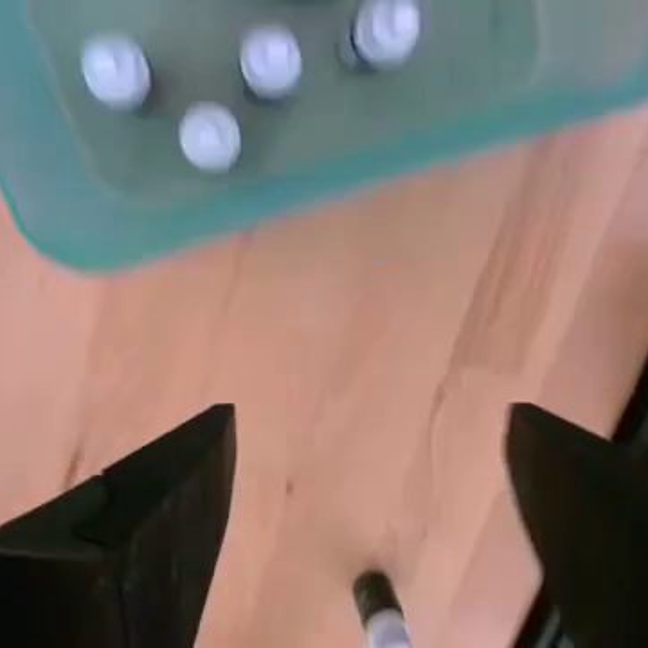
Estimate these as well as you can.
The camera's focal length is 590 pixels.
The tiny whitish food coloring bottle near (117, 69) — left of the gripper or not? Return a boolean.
true
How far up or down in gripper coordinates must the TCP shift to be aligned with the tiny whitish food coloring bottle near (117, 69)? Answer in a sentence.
The up/down move of the end effector in its own frame that lines it up with the tiny whitish food coloring bottle near (117, 69) is 68mm up.
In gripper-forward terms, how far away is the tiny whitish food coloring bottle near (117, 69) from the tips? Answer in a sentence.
The axial distance from the jaws to the tiny whitish food coloring bottle near (117, 69) is 74mm.
